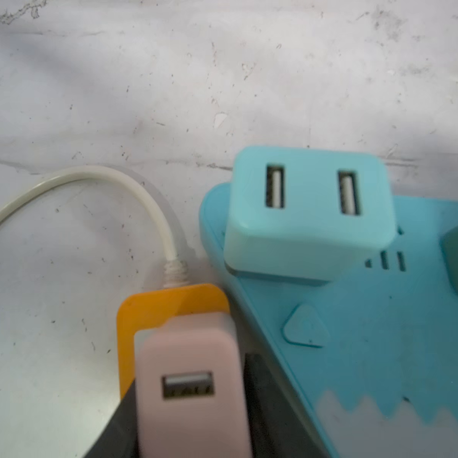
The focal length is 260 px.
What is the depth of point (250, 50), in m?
0.17
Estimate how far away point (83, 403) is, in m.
0.13
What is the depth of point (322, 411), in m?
0.08
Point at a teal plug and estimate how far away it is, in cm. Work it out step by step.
Location: (310, 210)
Edges: (229, 209), (395, 221)
Apparent size = √((395 - 229)² + (221 - 209)²) = 166 px
Real size ≈ 3.9 cm
Distance from the camera = focal length · real size / apparent size = 260 · 3.9 / 166 = 6.1 cm
